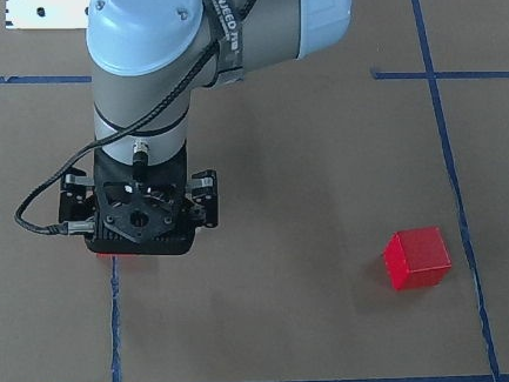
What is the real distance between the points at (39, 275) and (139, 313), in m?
0.117
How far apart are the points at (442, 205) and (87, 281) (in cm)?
42.0
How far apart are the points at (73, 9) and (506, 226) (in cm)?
58.7
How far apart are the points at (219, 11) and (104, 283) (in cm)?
39.1
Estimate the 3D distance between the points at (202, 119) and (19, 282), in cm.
29.9
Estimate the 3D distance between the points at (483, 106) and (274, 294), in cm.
38.3
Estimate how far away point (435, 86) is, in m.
1.016
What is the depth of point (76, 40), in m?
1.018
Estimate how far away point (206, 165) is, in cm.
95.3
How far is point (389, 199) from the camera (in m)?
0.947
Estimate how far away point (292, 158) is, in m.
0.964
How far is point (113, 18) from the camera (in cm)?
52.4
